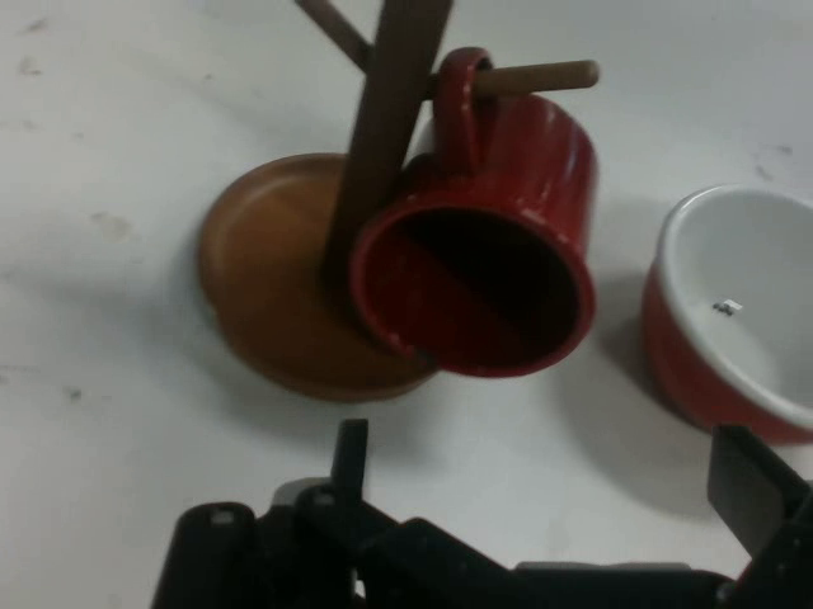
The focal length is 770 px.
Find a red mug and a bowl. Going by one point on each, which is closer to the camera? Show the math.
Red mug: at (470, 275), depth ≈ 37.2 cm
Bowl: at (729, 282), depth ≈ 46.4 cm
Comparison: 37.2 < 46.4
Answer: red mug
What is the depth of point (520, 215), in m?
0.277
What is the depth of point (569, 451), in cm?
38.8
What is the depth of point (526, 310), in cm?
35.2
